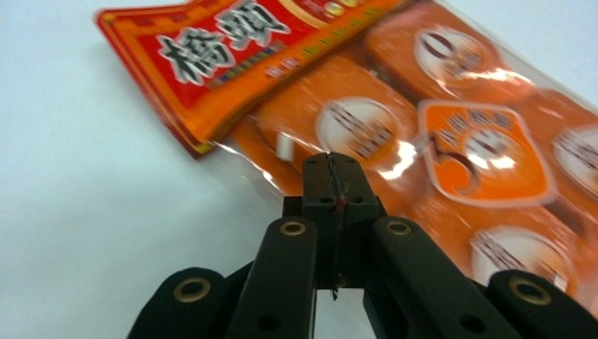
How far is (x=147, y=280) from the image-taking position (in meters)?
0.12

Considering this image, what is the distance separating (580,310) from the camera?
0.05 m

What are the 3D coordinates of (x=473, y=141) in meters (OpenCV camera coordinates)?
(0.079, -0.013, 0.138)

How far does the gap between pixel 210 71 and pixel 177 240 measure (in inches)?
3.20

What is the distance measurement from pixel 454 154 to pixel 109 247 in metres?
0.15

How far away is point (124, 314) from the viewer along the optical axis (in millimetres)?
115

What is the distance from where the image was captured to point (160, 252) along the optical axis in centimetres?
12.6

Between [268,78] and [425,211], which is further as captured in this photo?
[268,78]

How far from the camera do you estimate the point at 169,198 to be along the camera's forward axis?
0.444ft

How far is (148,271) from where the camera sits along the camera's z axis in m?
0.12

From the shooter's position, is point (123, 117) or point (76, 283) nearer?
point (76, 283)

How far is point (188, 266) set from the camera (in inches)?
4.89

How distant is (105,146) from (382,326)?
0.467ft

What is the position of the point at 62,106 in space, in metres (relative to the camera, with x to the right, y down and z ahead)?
(-0.118, -0.032, 0.152)

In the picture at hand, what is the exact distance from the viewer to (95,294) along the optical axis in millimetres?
118

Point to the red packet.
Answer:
(226, 48)

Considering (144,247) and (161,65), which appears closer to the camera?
(144,247)

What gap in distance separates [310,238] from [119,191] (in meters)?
0.11
